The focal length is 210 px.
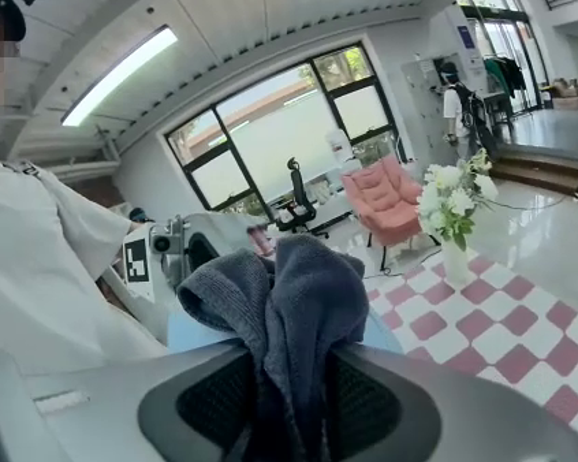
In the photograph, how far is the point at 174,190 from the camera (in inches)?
123.53

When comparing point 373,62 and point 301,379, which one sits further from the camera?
point 373,62

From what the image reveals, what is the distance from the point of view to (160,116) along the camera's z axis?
2706 millimetres

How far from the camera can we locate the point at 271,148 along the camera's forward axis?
3.23 meters

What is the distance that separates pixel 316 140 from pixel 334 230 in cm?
148.9

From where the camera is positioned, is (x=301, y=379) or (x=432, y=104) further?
(x=432, y=104)

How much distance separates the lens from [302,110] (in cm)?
305.0

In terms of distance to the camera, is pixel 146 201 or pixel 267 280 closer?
pixel 267 280

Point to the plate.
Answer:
(190, 332)

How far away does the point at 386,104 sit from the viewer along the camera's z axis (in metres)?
3.00

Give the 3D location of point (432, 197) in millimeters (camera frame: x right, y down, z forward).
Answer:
(331, -80, 419)

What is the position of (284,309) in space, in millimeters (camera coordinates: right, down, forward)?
(-2, 36, 90)

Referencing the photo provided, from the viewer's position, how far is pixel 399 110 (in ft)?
9.20

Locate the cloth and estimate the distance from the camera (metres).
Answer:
(276, 347), 0.087 metres

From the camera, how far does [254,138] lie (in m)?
3.18

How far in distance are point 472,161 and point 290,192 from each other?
3.17 meters

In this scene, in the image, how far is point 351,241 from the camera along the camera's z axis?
267.8 centimetres

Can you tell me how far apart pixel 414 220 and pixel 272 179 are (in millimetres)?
2342

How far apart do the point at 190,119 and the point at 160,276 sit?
3.67m
